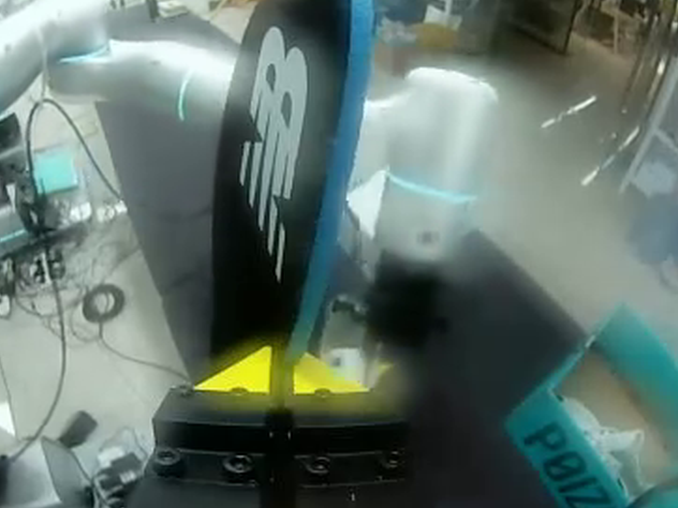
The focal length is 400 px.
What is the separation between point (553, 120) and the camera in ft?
9.709

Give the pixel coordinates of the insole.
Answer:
[283, 152]

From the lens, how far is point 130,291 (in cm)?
155.7

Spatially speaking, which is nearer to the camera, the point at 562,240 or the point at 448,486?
the point at 448,486

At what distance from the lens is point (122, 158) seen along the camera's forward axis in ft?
3.189

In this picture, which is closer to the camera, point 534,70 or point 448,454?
point 448,454

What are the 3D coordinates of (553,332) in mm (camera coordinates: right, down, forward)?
(454, 176, 738)

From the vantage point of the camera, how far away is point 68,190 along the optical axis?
176.2cm

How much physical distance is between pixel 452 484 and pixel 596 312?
5.497 feet

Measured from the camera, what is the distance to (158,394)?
1295 millimetres

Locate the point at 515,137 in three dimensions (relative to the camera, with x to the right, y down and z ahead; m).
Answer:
(1.367, -0.830, 2.702)

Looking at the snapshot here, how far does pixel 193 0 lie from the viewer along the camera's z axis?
368.5cm

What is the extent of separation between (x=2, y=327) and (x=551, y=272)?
2.727 m

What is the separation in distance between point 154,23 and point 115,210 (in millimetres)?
1079

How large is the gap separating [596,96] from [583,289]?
9.700ft

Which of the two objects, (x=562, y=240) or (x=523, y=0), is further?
(x=523, y=0)

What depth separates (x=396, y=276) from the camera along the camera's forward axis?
1.376ft

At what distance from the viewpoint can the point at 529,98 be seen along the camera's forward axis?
10.465 feet
